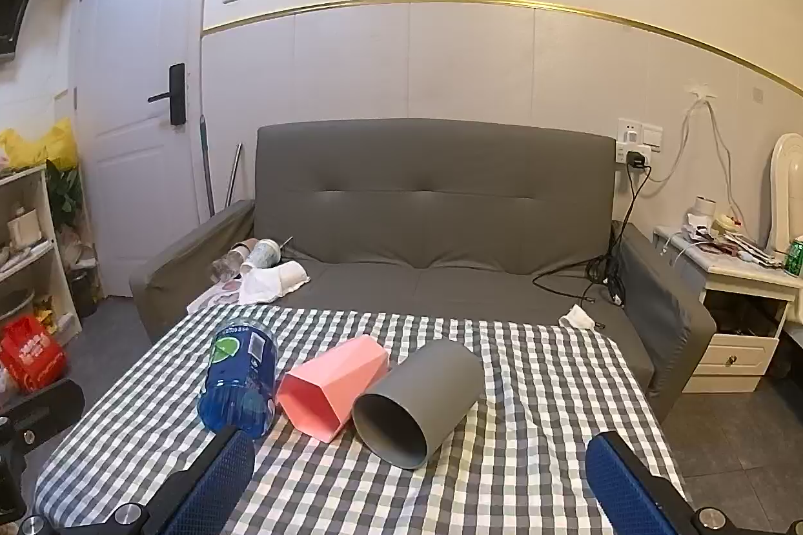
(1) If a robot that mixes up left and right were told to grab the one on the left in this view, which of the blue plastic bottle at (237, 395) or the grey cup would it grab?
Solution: the grey cup
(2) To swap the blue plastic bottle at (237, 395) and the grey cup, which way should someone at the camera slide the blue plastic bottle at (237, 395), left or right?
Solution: right
